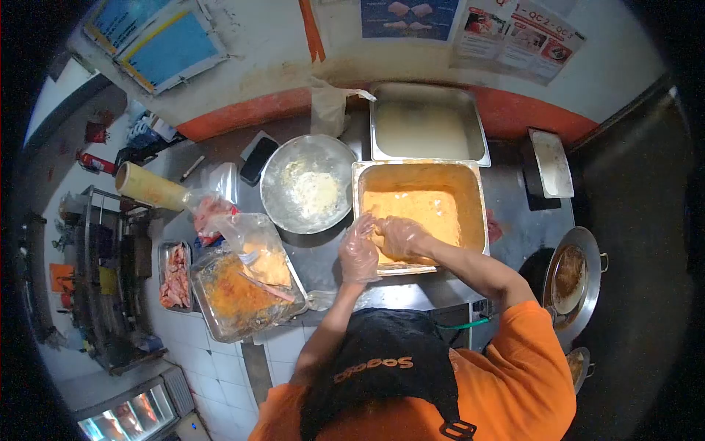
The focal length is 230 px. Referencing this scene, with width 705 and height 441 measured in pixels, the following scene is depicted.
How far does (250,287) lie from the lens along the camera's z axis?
62.8 centimetres

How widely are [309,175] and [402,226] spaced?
12.78 inches

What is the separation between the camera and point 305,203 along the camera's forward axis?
2.139 feet

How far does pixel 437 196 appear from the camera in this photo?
0.652 metres

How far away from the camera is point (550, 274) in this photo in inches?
23.91

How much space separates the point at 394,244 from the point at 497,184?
72.9 cm

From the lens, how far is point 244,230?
505 millimetres

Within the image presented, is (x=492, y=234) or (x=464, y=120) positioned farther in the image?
(x=492, y=234)

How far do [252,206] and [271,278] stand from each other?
0.246 metres

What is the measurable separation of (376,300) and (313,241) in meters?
0.248

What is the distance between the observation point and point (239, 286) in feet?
2.059

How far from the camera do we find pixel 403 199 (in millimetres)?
662

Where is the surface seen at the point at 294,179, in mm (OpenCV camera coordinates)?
(-196, -128, 654)

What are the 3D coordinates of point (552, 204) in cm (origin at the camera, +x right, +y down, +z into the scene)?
(95.1, -8.3, 80.3)

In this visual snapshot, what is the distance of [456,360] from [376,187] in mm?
534

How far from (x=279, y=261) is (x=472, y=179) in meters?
0.557

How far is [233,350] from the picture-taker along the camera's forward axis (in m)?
1.328

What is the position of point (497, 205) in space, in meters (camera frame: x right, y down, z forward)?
(0.640, -0.074, 0.902)

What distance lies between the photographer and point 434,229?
0.639m
